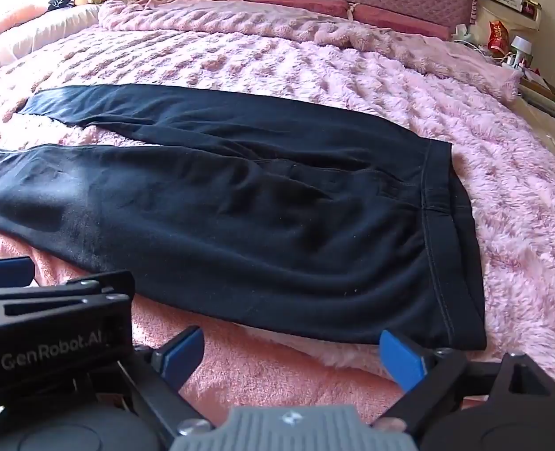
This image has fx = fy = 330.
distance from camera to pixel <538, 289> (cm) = 25
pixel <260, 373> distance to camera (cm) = 24
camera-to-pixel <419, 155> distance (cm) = 40
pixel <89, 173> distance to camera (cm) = 35
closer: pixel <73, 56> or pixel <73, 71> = pixel <73, 71>
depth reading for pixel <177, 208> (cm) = 31
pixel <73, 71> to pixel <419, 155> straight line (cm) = 79
